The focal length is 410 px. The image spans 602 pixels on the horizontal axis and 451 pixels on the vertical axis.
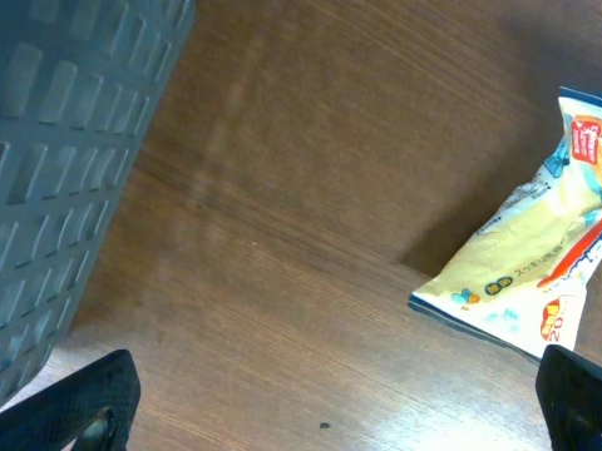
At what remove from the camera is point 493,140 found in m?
0.299

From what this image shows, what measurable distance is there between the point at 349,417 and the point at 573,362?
0.288m

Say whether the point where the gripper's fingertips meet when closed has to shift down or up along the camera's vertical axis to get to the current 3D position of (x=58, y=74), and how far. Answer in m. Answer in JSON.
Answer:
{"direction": "up", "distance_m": 0.094}

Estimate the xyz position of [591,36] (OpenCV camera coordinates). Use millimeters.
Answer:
(218, -142, 284)

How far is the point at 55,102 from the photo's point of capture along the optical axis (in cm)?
17.7

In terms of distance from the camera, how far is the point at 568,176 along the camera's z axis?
0.265 m

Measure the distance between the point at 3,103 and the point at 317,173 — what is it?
0.199m

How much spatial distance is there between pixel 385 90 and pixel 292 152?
3.29 inches

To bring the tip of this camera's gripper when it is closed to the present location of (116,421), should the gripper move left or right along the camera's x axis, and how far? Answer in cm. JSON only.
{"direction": "left", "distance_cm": 4.8}

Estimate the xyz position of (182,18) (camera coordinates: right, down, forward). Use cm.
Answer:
(-7.6, -13.5, 27.3)

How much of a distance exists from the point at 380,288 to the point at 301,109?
0.151 meters

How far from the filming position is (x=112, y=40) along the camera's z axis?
197 mm

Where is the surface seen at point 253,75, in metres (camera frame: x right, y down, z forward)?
(-0.034, -0.111, 0.307)

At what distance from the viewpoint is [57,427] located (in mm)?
74

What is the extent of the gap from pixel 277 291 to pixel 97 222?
0.135m

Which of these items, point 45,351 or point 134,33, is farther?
point 45,351

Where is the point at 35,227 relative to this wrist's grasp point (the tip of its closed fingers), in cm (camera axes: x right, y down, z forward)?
(-13.3, -3.3, 11.0)

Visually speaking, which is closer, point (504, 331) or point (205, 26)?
point (504, 331)

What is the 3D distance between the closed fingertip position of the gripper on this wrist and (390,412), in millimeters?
273

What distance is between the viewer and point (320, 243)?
318 millimetres

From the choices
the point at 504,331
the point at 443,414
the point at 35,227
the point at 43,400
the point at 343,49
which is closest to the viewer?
the point at 43,400

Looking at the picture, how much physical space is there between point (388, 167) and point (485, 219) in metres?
0.087

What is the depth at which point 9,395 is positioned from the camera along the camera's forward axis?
0.266 meters

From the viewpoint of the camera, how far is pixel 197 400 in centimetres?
34.0

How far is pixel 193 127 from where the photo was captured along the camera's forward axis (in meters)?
0.315

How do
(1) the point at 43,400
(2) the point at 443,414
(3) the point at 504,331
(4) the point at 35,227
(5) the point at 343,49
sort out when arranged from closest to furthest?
1. (1) the point at 43,400
2. (4) the point at 35,227
3. (3) the point at 504,331
4. (5) the point at 343,49
5. (2) the point at 443,414

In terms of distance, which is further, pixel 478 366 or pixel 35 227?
pixel 478 366
